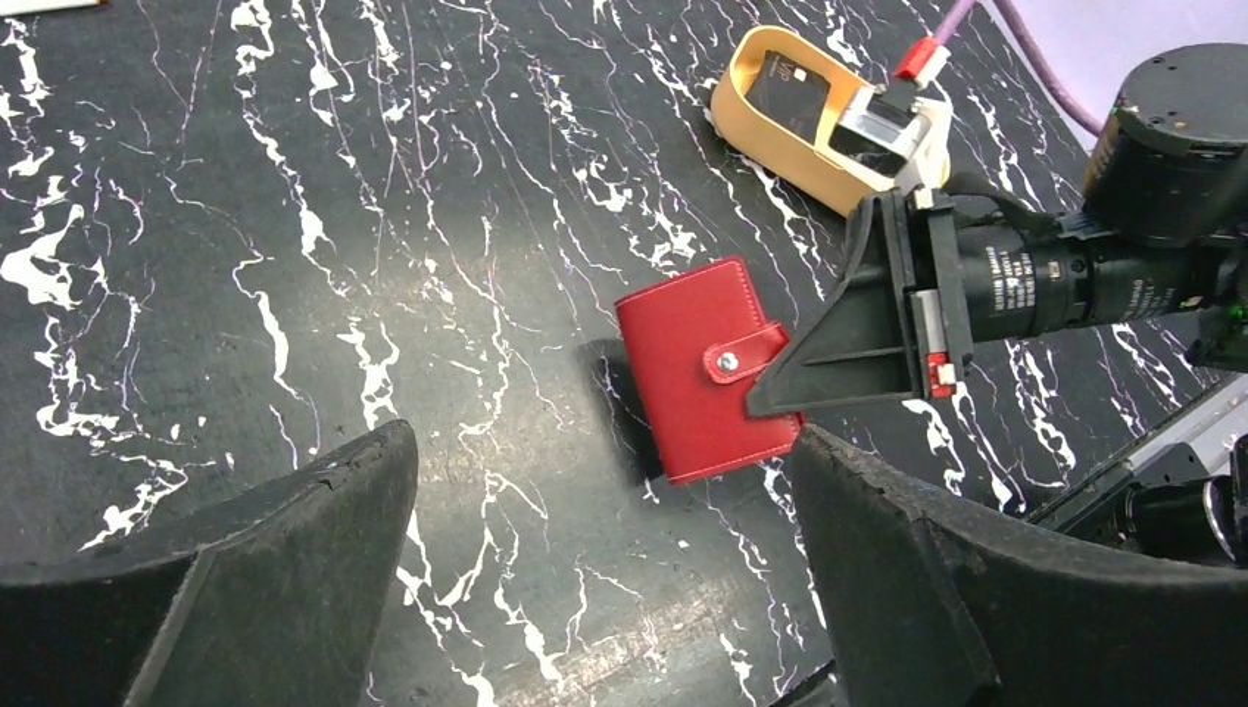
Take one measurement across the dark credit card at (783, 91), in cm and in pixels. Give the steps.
Real span ≈ 5.4 cm
Edges: (758, 78), (820, 112)
Span in the image = sqrt((820 - 758)^2 + (112 - 78)^2) = 71 px
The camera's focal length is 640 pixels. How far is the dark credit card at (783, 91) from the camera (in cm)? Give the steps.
Distance from the camera = focal length * real span / span in the image = 640 * 5.4 / 71 = 48.7 cm
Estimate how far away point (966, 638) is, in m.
0.076
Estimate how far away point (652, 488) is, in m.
0.369
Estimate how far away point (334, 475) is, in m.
0.106
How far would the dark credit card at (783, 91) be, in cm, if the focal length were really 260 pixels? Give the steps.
Distance from the camera = focal length * real span / span in the image = 260 * 5.4 / 71 = 19.8 cm
